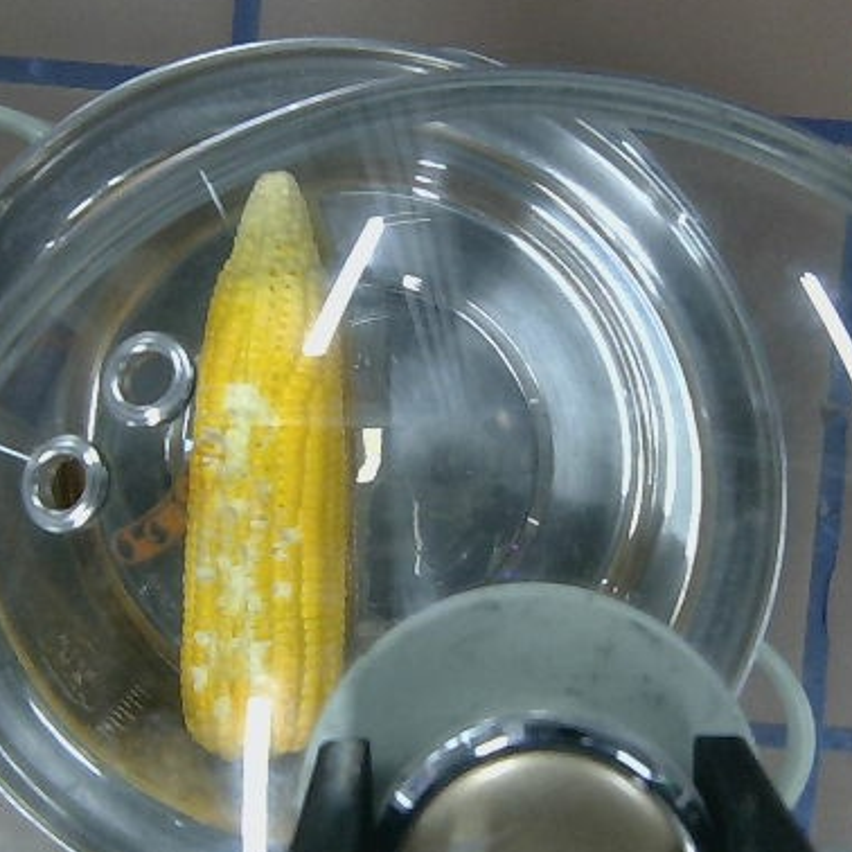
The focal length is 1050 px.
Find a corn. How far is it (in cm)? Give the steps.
Location: (264, 553)
Edge pixels: (191, 463), (346, 468)
Span in pixels = √((346 − 191)² + (468 − 463)²) = 155 px
Physical span ≈ 4.1 cm
Depth = focal length × physical span / span in pixels = 1050 × 4.1 / 155 = 27.8 cm
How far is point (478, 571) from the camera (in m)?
0.30
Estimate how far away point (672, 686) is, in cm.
15.2
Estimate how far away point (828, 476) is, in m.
0.41
